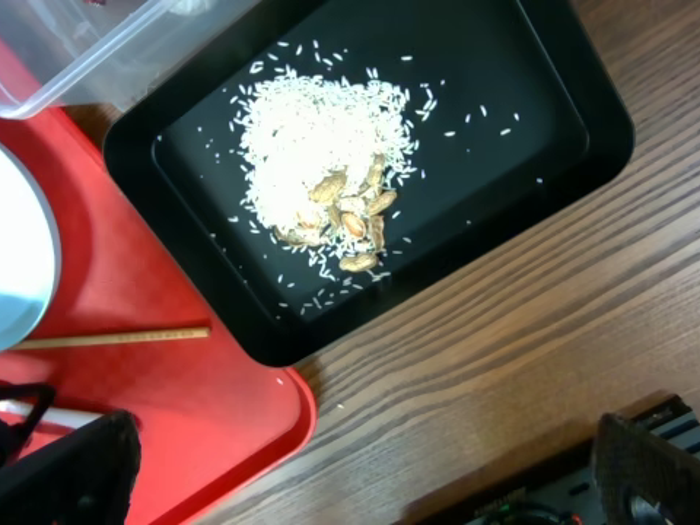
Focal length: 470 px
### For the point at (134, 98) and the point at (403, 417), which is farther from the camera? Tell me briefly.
The point at (403, 417), I'd say.

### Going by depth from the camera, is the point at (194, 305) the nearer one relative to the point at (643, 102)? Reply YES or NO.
NO.

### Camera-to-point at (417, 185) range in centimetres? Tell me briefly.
31.0 centimetres.

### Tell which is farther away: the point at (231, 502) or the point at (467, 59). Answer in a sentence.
The point at (231, 502) is the farther one.

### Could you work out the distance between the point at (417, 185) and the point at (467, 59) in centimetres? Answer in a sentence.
They're about 8.2 centimetres apart.

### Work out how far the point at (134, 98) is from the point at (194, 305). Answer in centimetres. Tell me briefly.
Roughly 14.9 centimetres in a straight line.

